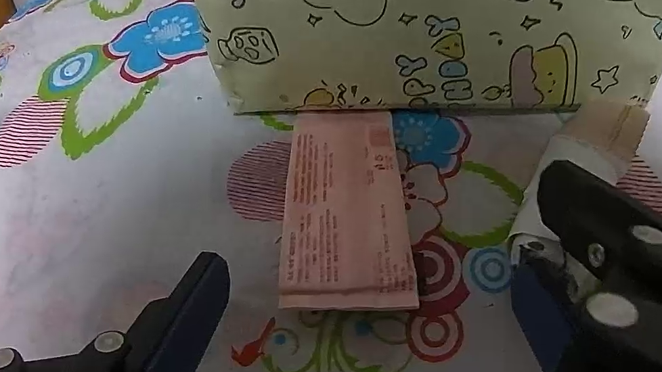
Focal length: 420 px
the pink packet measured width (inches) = 1.5
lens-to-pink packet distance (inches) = 4.7
